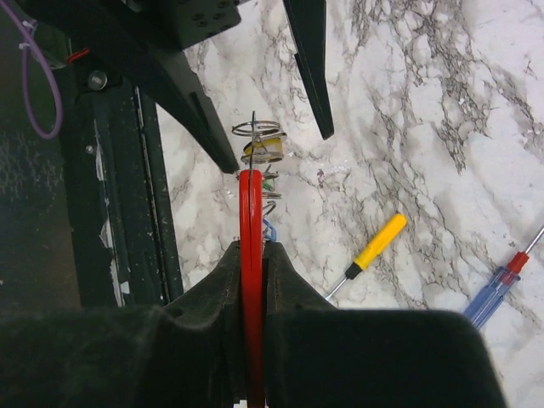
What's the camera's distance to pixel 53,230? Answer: It's roughly 48.2 cm from the lens.
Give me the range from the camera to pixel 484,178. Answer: I'd say 40.4 cm.
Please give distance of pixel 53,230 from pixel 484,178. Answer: That's roughly 58.9 cm.
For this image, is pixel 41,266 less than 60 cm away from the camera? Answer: yes
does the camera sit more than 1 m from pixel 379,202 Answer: no
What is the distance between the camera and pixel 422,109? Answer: 42.0 cm, roughly.
